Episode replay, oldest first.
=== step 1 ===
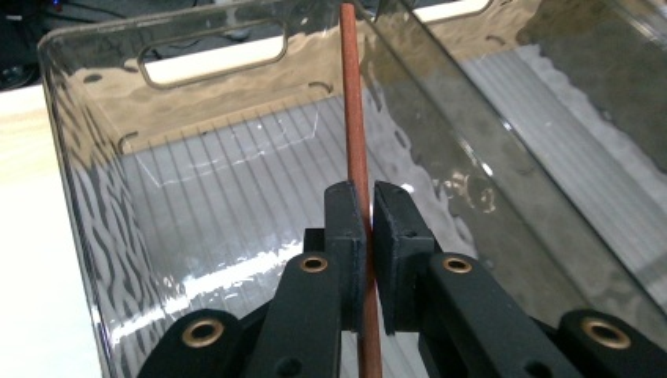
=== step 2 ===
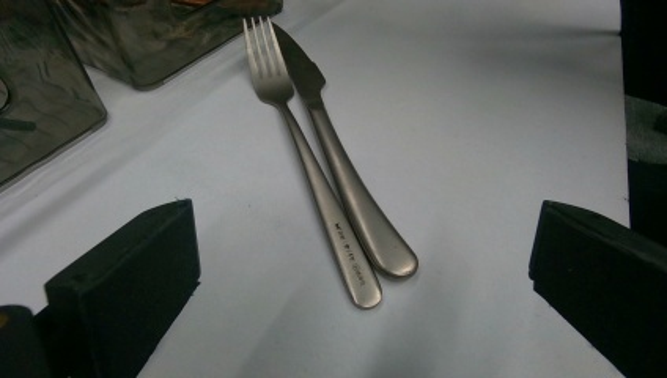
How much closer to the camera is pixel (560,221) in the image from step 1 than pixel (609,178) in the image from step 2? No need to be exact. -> 0.04 m.
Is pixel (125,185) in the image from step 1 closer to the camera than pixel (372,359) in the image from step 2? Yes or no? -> No.
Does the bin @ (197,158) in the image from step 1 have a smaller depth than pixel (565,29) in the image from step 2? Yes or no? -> Yes.
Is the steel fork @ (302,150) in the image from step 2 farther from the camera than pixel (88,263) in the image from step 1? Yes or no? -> Yes.
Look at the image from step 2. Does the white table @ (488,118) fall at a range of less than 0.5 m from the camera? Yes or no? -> Yes.
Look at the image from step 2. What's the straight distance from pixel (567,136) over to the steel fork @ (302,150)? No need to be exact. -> Roughly 0.16 m.
